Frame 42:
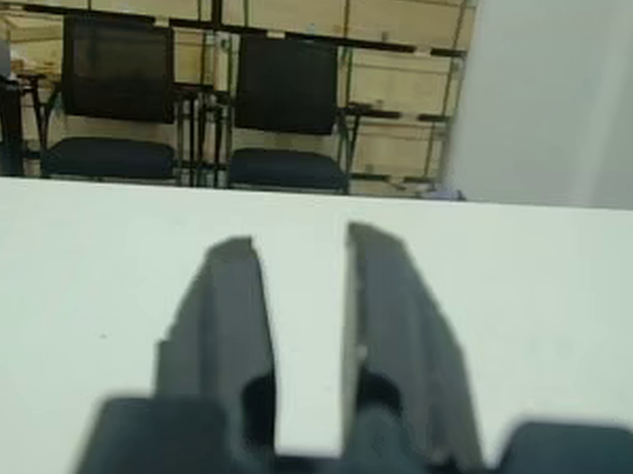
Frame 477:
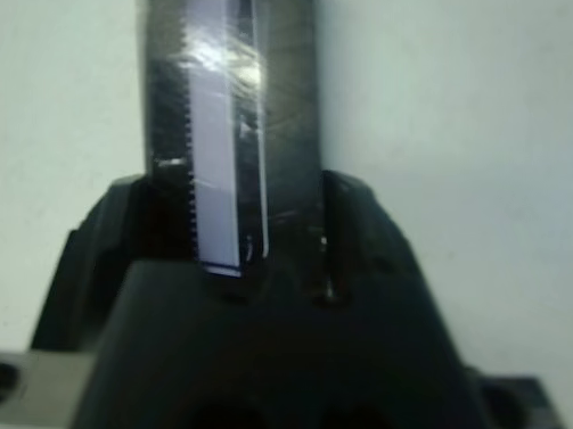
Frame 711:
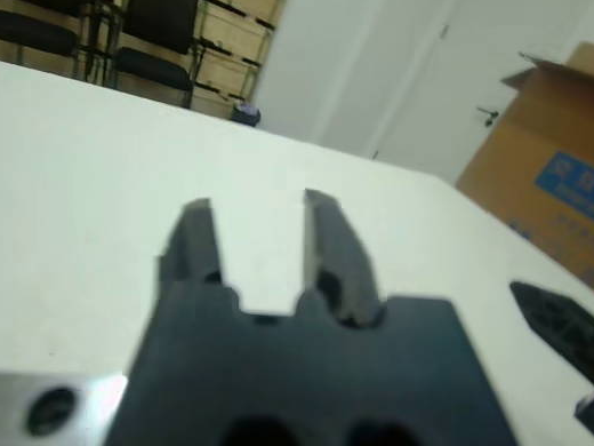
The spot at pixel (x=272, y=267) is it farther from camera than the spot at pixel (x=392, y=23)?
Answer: No.
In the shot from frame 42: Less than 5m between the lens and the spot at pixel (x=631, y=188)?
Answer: Yes.
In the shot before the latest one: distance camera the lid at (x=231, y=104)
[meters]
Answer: 0.1m.
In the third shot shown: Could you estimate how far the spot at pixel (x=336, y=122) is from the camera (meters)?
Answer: 3.3m.
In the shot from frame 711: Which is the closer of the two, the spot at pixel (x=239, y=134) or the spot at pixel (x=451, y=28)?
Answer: The spot at pixel (x=239, y=134).
